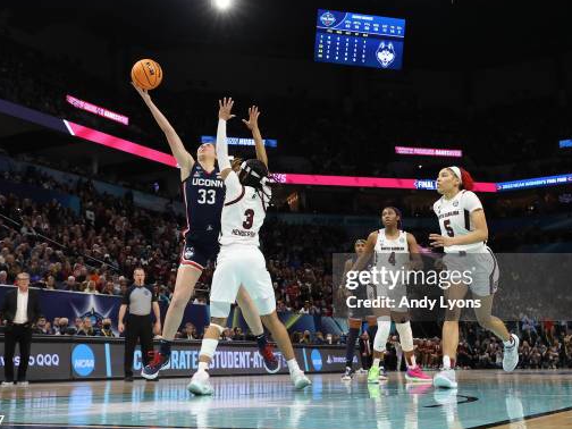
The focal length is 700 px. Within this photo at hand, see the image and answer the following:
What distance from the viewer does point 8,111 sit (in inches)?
1153

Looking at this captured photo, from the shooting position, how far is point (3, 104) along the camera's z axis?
29.1m

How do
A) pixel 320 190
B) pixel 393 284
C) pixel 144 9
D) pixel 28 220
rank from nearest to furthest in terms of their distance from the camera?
pixel 393 284, pixel 28 220, pixel 144 9, pixel 320 190

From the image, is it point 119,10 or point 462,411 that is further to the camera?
point 119,10

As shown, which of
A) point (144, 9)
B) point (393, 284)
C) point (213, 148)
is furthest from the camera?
point (144, 9)

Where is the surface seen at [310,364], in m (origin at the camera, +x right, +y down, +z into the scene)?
(0.67, 4.14, 19.30)

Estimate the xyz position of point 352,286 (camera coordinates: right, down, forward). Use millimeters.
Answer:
(1229, 1335, 13011)

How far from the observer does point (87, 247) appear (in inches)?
951

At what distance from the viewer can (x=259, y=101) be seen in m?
48.6

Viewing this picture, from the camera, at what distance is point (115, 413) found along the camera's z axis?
4981 millimetres

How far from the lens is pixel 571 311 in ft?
122

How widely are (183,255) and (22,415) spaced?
10.5ft

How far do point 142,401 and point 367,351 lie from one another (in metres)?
16.3

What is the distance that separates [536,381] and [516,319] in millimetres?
25429

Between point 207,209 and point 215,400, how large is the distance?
2346 mm

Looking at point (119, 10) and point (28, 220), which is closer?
point (28, 220)

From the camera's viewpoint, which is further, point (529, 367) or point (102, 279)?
point (529, 367)

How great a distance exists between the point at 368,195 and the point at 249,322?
4282cm

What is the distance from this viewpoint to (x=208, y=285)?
2578 cm

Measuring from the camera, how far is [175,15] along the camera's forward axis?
40555 mm

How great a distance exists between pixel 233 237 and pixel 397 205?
4446 cm

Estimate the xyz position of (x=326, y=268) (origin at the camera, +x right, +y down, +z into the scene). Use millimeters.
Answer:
(2180, 2920, 38004)

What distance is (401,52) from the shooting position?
40984 mm
